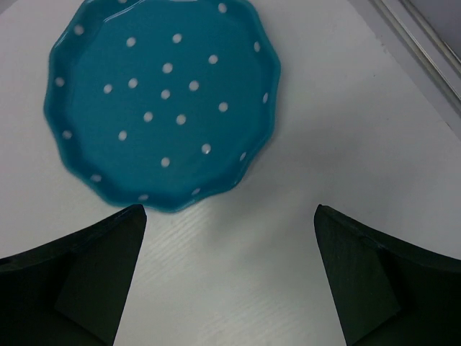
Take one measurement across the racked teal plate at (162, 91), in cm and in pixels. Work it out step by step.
Real size ≈ 19.2 cm
Edges: (45, 105), (274, 105)
Size in the image = 274 − 45 = 229 px
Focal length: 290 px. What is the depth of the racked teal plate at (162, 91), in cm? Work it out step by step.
Distance = focal length × real size / size in the image = 290 × 19.2 / 229 = 24.3 cm
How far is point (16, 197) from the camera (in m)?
0.262
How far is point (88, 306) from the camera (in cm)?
9.2
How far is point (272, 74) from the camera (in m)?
0.219
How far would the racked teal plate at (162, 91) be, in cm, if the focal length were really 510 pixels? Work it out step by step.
Distance = focal length × real size / size in the image = 510 × 19.2 / 229 = 42.8 cm
